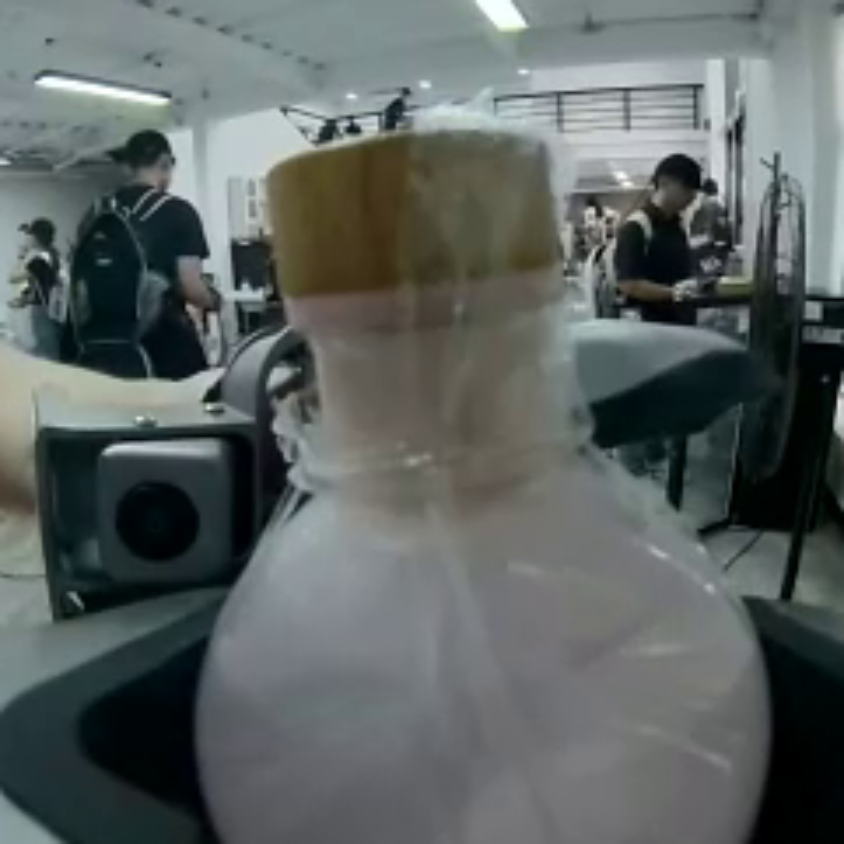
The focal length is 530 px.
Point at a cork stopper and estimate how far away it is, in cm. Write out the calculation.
Pixel: (411, 208)
Edge pixels: (402, 133), (420, 286)
Apparent size = √((420 - 402)² + (286 - 133)²) = 154 px
True size ≈ 2.2 cm
Distance from the camera = focal length × true size / apparent size = 530 × 2.2 / 154 = 7.6 cm
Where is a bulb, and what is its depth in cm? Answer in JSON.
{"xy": [488, 719], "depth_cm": 6.5}
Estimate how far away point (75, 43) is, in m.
3.06
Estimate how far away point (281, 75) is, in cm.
451.7
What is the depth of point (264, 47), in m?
3.93
